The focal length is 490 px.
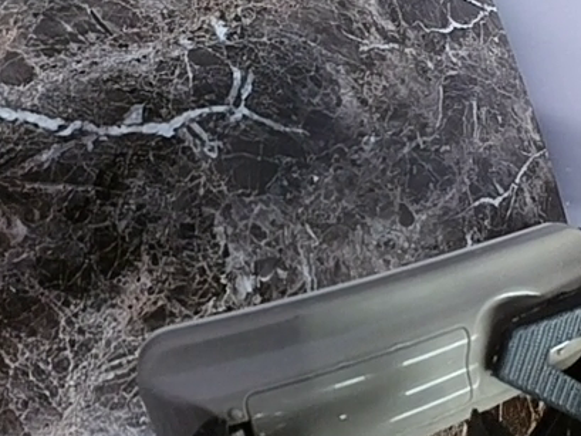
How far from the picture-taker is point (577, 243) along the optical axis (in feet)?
0.419

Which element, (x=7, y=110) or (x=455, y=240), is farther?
(x=455, y=240)

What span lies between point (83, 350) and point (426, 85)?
0.309 m

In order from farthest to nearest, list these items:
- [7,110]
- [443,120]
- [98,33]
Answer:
[443,120] → [98,33] → [7,110]

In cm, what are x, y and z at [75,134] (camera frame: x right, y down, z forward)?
(-9.4, -3.5, 19.8)

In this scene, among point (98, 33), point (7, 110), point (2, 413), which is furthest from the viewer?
point (98, 33)

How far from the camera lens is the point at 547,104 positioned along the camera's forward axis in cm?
56.1

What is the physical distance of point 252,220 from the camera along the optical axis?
24.7 cm

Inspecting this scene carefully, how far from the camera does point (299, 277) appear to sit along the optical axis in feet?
0.848

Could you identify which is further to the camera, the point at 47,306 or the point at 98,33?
the point at 98,33

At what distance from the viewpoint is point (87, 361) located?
0.185 meters

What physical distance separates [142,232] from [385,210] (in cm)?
16.1

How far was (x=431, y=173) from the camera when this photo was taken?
348mm

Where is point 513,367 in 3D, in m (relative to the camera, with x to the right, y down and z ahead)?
(0.056, 0.039, 0.111)

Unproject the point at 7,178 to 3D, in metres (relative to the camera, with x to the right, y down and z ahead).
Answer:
(-0.116, -0.014, 0.177)

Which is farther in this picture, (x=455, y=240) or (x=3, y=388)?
(x=455, y=240)

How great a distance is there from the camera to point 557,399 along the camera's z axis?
11.5 cm

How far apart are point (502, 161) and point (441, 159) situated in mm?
102

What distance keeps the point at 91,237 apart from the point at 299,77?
0.155 metres

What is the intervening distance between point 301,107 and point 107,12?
4.88 inches

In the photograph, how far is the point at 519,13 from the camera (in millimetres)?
552

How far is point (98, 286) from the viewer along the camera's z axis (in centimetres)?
19.4

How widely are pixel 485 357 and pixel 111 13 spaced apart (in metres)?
0.217
